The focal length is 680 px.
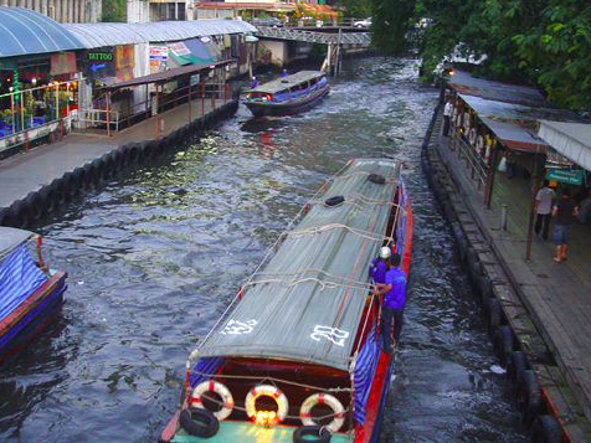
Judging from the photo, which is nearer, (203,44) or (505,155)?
(505,155)

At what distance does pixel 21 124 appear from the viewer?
25.3 meters

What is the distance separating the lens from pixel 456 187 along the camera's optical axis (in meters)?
23.4

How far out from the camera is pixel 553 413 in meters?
9.85

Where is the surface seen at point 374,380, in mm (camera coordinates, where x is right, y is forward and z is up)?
(1182, 10218, -2388)

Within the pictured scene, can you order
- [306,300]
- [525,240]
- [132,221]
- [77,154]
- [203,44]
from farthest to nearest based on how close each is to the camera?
[203,44] → [77,154] → [132,221] → [525,240] → [306,300]

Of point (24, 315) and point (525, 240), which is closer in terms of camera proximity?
point (24, 315)

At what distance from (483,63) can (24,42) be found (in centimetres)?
1890

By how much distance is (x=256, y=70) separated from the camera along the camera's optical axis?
224ft

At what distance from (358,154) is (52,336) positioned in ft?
66.7

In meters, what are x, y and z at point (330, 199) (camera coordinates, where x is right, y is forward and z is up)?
(0.75, 14.55, 0.48)

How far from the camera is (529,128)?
739 inches

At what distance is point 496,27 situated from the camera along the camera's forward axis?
20.9 metres

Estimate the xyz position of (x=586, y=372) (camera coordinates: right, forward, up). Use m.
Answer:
(4.44, 10.52, -2.32)

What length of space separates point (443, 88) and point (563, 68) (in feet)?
79.3

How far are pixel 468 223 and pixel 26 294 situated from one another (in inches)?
464

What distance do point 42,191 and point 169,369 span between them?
9599mm

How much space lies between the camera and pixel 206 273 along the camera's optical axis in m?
16.8

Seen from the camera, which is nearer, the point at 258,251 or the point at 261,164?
the point at 258,251

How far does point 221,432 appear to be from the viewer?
845cm

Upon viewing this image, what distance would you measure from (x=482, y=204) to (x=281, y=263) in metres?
10.3

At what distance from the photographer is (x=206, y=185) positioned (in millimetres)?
25166

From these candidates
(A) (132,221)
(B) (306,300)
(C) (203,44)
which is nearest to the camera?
(B) (306,300)
